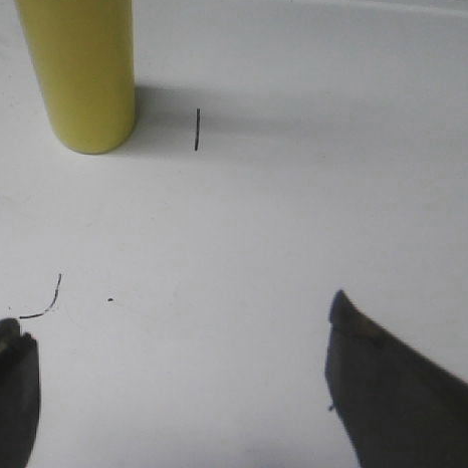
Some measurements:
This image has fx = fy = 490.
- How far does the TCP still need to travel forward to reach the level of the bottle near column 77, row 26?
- The bottle: 16.4 centimeters.
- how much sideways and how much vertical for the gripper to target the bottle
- Shift 5.0 centimeters to the left and 7.2 centimeters up.
